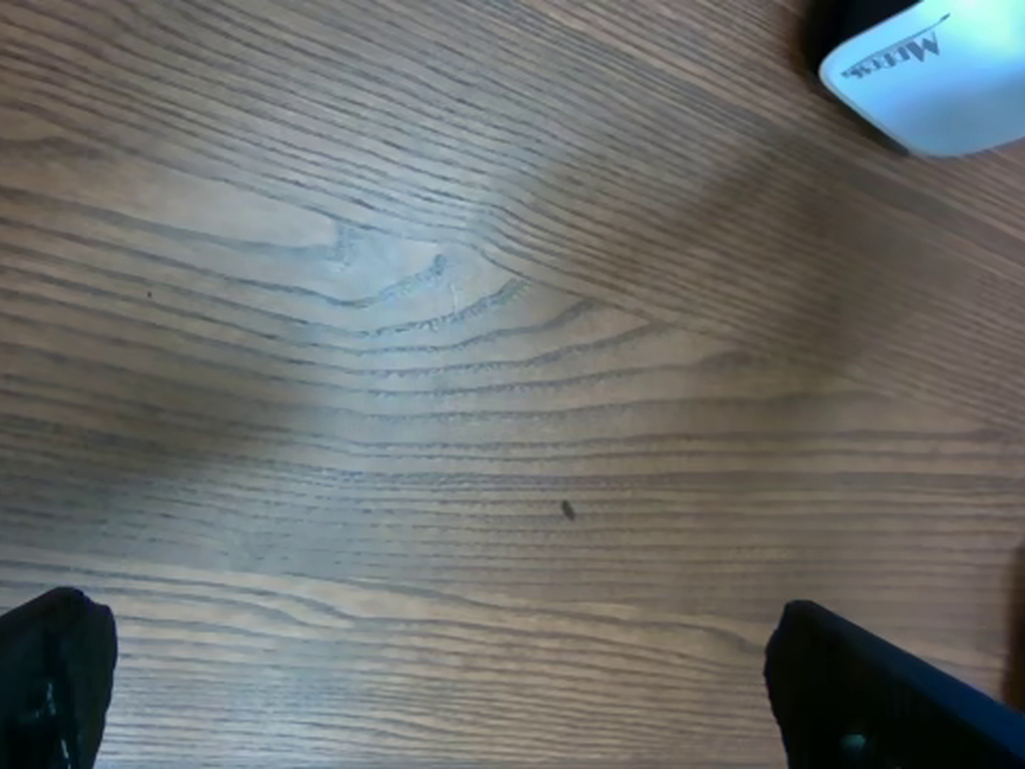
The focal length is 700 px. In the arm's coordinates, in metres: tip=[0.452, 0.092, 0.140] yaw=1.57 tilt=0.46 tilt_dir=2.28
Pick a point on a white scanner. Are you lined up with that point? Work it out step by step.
White scanner: at (968, 73)
Going straight down, the gripper lands at: (274, 418)
Gap right in the image ≈ 0.240 m
Gap up in the image ≈ 0.120 m
Image right, in the arm's axes = (cos(yaw), sin(yaw)) = (cos(1.57), sin(1.57)) = (0.001, 1.000)
Image up, in the arm's axes = (-sin(yaw), cos(yaw)) = (-1.000, 0.001)
Move = gap right · image right + gap up · image up = 0.240 · (0.001, 1.000) + 0.120 · (-1.000, 0.001) = (-0.120, 0.240) m
Target = tip + move = (0.452, 0.092) + (-0.120, 0.240) = (0.332, 0.332) m
Length of the move = √((-0.120)² + 0.240²) = 0.268 m
Lined up (within 0.02 m)? 0.268 ≥ 0.02, so no
